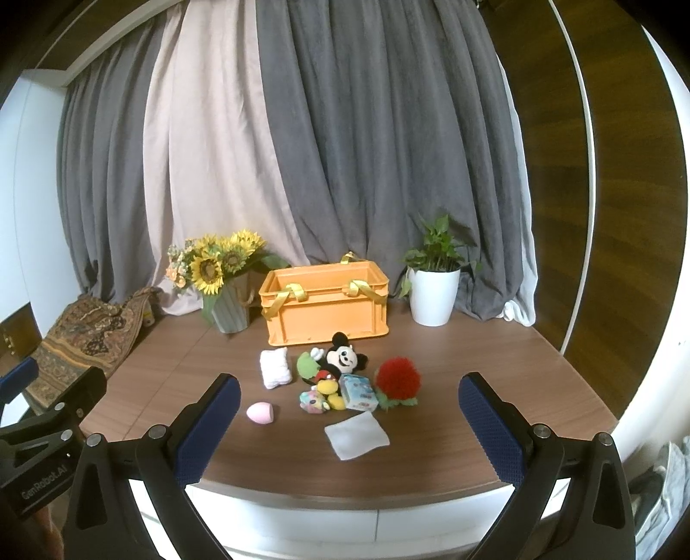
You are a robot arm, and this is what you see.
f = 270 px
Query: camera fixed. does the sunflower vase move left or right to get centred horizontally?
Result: right
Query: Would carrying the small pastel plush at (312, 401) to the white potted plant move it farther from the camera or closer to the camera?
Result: farther
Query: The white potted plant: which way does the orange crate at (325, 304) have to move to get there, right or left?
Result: right
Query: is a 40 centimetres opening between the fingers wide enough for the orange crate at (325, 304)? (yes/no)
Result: yes
